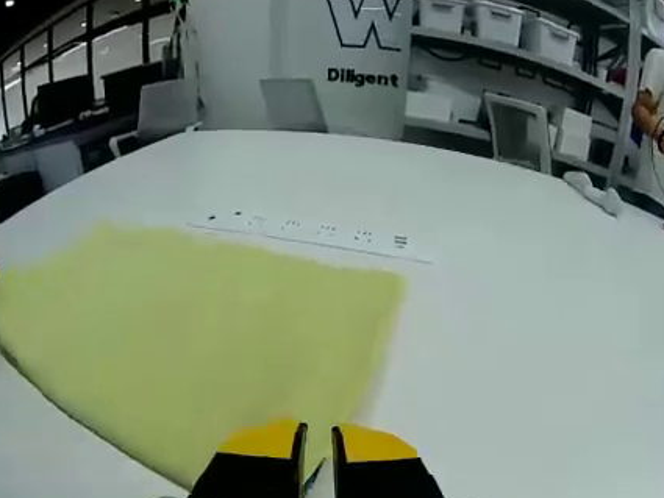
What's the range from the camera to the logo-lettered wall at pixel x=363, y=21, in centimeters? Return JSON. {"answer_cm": 200.2}
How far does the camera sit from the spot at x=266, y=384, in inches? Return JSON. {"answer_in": 7.2}
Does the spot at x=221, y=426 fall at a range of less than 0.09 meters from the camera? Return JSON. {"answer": false}
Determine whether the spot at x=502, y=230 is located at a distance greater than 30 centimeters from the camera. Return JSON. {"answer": true}
